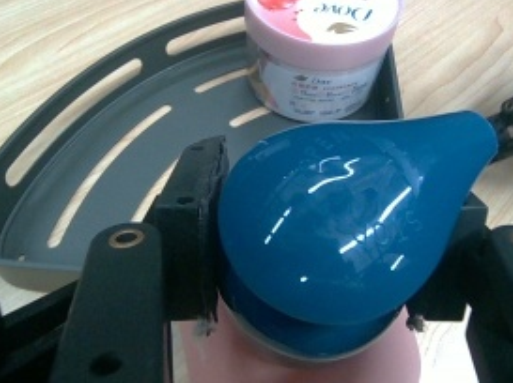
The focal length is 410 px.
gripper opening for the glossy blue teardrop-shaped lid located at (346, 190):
1.8 in
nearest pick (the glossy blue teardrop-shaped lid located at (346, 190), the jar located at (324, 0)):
the glossy blue teardrop-shaped lid
